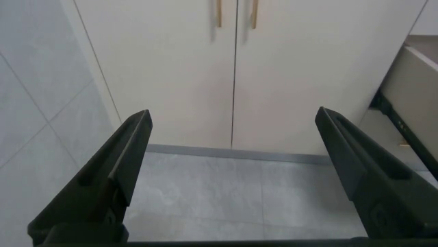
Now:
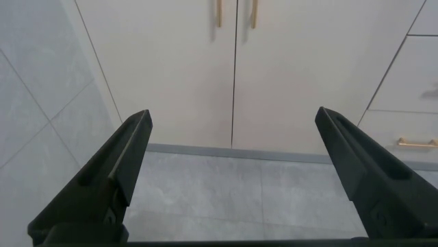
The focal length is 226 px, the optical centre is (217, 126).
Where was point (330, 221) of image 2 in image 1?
[331, 222]
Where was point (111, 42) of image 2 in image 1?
[110, 43]
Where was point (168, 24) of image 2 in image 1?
[167, 24]
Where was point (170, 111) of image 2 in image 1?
[169, 111]
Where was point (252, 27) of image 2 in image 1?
[253, 27]
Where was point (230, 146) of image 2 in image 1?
[230, 147]
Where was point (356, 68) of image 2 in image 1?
[356, 68]
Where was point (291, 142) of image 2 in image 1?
[292, 142]
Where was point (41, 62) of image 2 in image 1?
[40, 62]
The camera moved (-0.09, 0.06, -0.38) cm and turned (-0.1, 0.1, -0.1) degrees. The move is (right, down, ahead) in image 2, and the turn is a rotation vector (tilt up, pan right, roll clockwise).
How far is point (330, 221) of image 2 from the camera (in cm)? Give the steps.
Match in image 1: (331, 222)
Lens distortion: small
Corrected for the turn = (331, 222) rotated by (0.1, -0.1, 0.1) degrees = (330, 222)
Disparity in y = 222 - 221 = 1 px, too small to triangulate
Estimated depth ≈ 78.6 cm
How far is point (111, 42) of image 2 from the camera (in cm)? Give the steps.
Match in image 1: (110, 43)
Lens distortion: small
Corrected for the turn = (110, 43) rotated by (0.1, -0.1, 0.1) degrees = (110, 42)
Disparity in x = 110 - 111 = -1 px, too small to triangulate
Estimated depth ≈ 62.3 cm
